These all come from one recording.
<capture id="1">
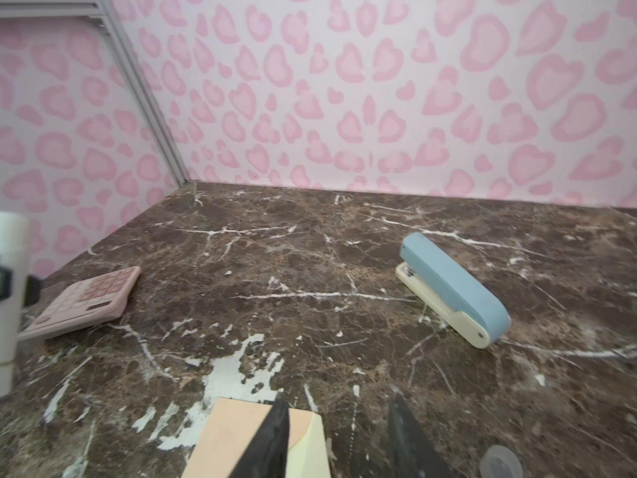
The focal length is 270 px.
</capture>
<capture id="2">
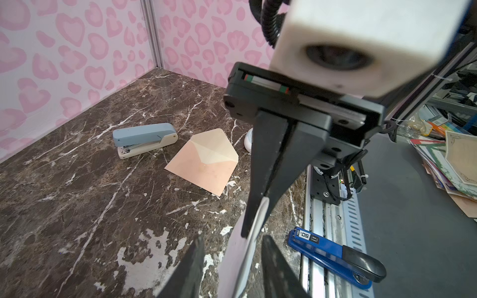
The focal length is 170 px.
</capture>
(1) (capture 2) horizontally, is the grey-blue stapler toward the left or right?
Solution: left
